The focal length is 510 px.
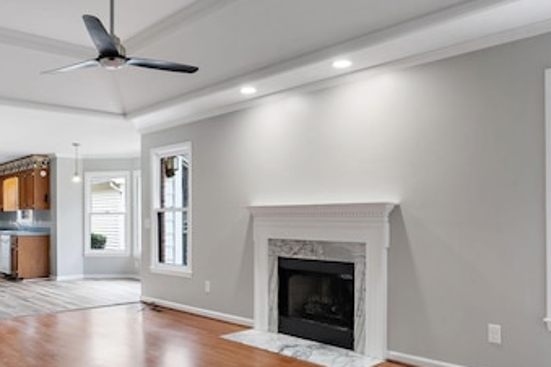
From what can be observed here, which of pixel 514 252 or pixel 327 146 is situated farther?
pixel 327 146

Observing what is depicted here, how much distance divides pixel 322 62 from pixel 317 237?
1.56 m

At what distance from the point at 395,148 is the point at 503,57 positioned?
3.28 feet

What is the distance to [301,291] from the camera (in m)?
5.11

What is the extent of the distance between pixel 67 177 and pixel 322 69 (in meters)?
6.98

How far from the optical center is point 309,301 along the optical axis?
5057mm

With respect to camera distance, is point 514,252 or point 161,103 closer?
point 514,252

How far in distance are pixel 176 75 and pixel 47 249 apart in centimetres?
620

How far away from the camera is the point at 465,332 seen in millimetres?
3827

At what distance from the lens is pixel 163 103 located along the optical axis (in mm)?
6021

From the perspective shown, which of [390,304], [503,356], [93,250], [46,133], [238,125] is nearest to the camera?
[503,356]

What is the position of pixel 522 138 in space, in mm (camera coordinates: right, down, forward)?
(1661, -285, 3668)

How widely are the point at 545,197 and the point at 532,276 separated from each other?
535 mm

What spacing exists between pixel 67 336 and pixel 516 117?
4.44 meters

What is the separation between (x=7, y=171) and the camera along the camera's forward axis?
1083 centimetres

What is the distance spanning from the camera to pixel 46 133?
24.8 ft

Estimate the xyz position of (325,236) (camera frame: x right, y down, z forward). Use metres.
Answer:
(0.45, 0.50, 4.75)

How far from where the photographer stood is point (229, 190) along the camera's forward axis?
588 centimetres

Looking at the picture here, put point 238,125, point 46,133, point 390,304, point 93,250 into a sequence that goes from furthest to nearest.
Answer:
point 93,250 → point 46,133 → point 238,125 → point 390,304

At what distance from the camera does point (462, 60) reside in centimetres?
402

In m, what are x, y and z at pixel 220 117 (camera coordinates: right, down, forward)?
(-0.66, -0.75, 6.06)

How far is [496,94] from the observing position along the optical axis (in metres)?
3.82
